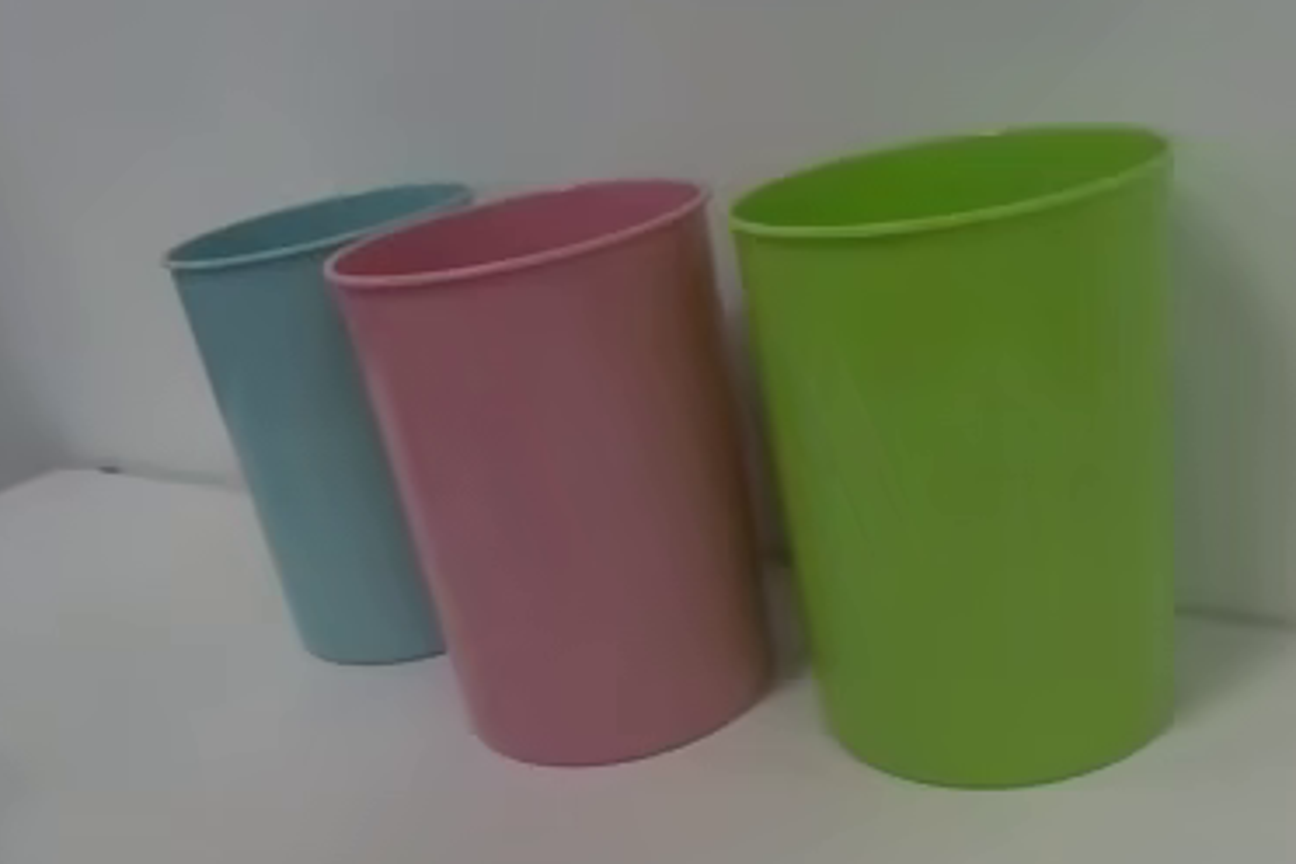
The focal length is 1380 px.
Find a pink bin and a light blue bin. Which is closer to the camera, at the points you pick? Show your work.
Pink bin: pixel (559, 423), depth ≈ 51.7 cm
Light blue bin: pixel (290, 395), depth ≈ 64.9 cm
Depths: 51.7 < 64.9
Answer: pink bin
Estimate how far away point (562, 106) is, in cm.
66.4
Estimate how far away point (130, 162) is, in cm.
90.3
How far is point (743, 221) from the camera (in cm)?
49.6
